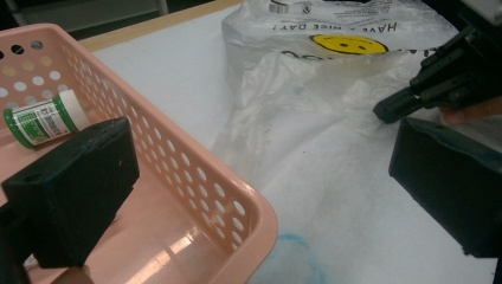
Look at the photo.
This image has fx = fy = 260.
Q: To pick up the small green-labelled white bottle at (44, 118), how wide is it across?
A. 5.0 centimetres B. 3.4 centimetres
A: B. 3.4 centimetres
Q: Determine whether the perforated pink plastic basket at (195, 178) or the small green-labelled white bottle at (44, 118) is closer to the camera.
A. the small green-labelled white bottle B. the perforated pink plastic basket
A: B. the perforated pink plastic basket
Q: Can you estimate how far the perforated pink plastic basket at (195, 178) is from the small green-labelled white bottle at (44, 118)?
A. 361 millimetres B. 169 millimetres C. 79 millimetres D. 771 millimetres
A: B. 169 millimetres
